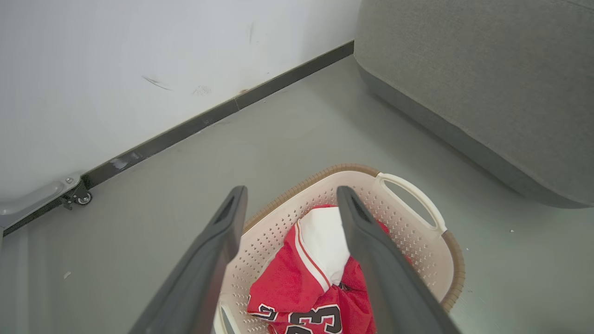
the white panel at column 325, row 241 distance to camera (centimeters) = 34.9
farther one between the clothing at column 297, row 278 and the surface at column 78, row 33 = surface at column 78, row 33
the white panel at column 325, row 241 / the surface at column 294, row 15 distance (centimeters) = 60.3
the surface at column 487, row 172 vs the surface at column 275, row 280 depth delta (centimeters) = 17.8
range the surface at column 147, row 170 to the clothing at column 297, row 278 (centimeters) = 53.7
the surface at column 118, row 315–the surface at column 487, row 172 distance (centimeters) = 84.9
